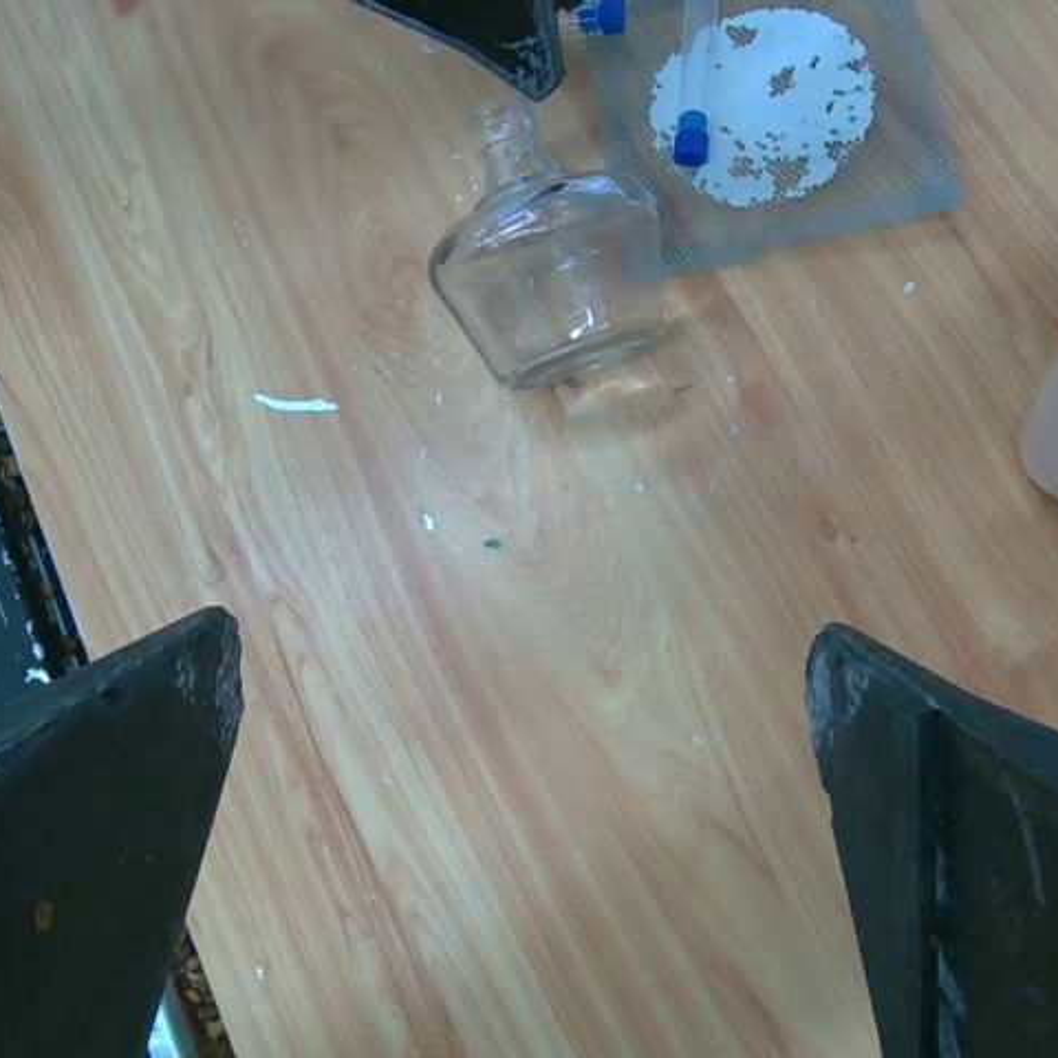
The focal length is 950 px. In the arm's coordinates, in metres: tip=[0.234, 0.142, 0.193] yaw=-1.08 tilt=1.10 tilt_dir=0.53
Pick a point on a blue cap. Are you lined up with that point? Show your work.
Blue cap: at (695, 137)
Spot straight below the gripper: (591, 692)
Gap right in the image: about 0.042 m
Gap up in the image: about 0.200 m
Image right, in the arm's axes = (cos(yaw), sin(yaw)) = (cos(-1.08), sin(-1.08)) = (0.471, -0.882)
Image up, in the arm's axes = (-sin(yaw), cos(yaw)) = (0.882, 0.471)
Move = gap right * image right + gap up * image up = 0.042 * (0.471, -0.882) + 0.200 * (0.882, 0.471) = (0.196, 0.057) m
Goal = tip + move = (0.234, 0.142) + (0.196, 0.057) = (0.430, 0.199) m
Length of the move = sqrt(0.196^2 + 0.057^2) = 0.204 m
Lined up (within 0.02 m)? 0.204 >= 0.02, so no
